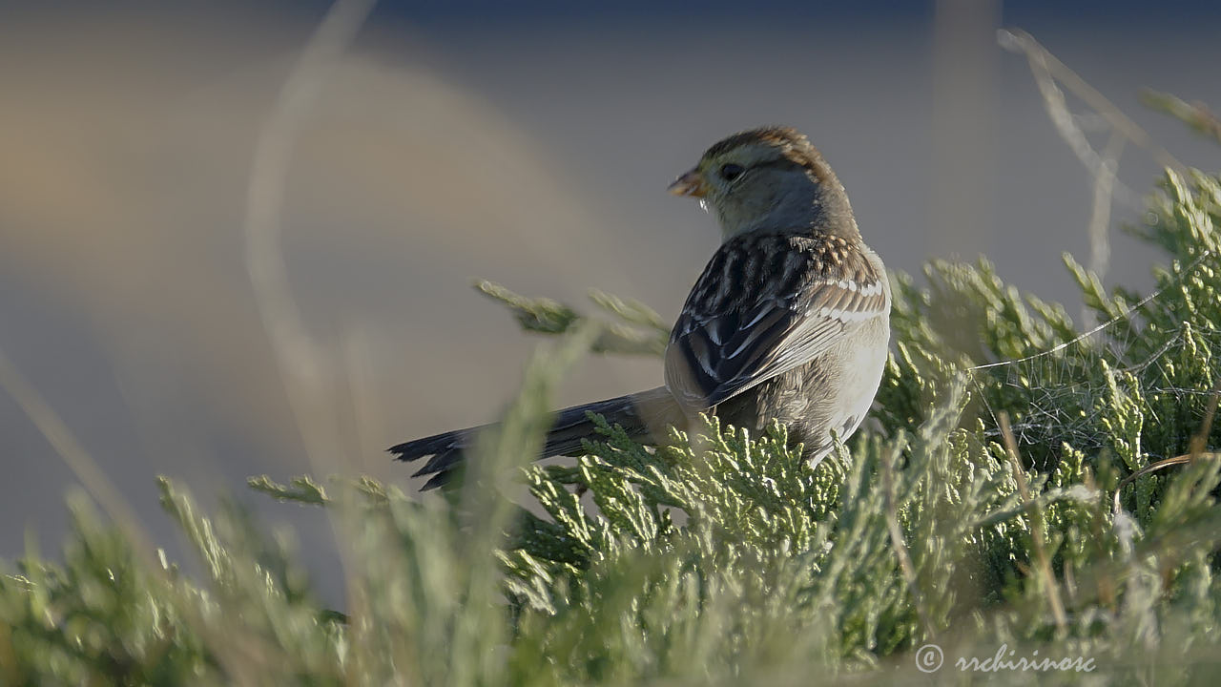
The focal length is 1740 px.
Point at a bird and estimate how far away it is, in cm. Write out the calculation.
Location: (749, 313)
Edges: (423, 489), (855, 229)
Size in the image = √((855 − 423)² + (489 − 229)²) = 504 px
Actual size ≈ 11.3 cm
Distance = focal length × actual size / size in the image = 1740 × 11.3 / 504 = 39.0 cm
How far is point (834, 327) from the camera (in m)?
0.387
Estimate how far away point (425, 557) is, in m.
0.217
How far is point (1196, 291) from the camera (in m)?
0.319
